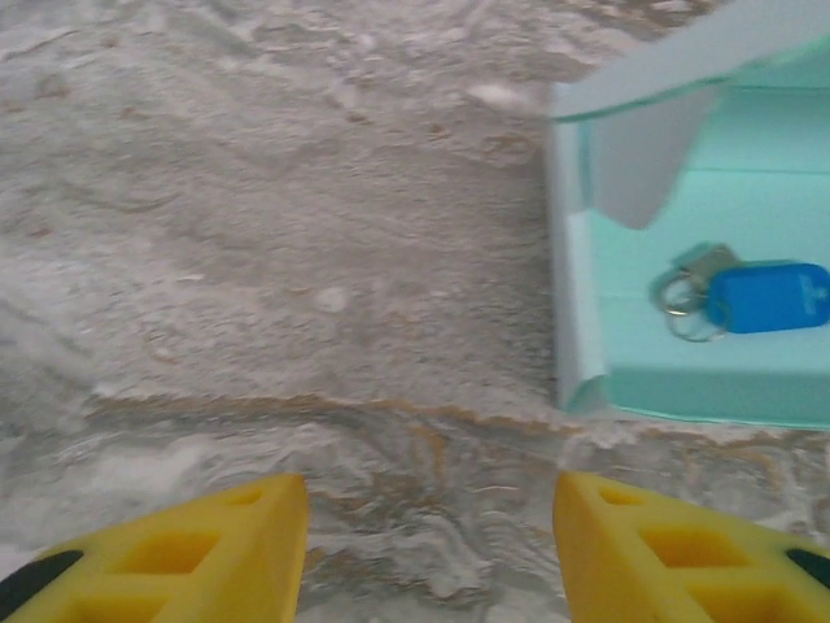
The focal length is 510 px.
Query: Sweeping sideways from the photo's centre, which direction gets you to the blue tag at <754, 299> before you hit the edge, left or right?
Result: Right
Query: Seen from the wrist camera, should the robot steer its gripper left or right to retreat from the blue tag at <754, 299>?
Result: Left
